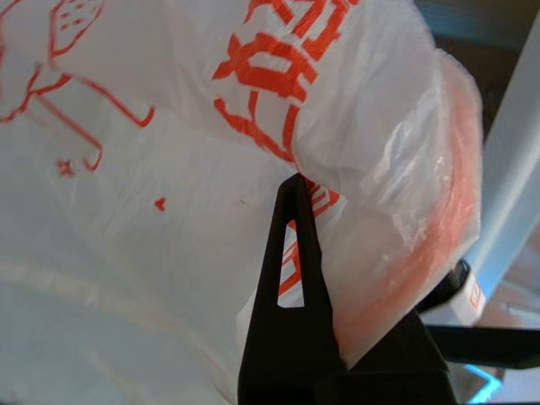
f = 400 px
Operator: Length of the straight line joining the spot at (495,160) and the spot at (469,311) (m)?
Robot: 0.231
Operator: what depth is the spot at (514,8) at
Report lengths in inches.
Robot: 22.7
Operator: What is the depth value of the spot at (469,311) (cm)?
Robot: 57.1
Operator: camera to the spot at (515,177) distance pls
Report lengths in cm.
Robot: 60.6
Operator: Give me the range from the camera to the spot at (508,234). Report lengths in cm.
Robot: 69.6
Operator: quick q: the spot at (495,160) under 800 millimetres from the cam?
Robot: Yes
